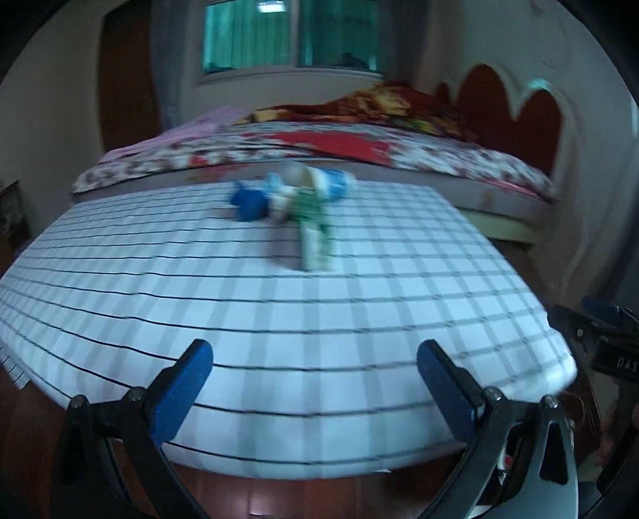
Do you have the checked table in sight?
Yes
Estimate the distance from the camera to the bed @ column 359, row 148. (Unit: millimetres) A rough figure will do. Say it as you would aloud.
Five hundred seventy-four millimetres
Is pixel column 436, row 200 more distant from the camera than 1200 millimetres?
No
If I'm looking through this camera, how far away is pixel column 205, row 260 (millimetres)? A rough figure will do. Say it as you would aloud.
Two hundred ninety-six millimetres
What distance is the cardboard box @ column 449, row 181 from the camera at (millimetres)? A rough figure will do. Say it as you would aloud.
No cardboard box in this image
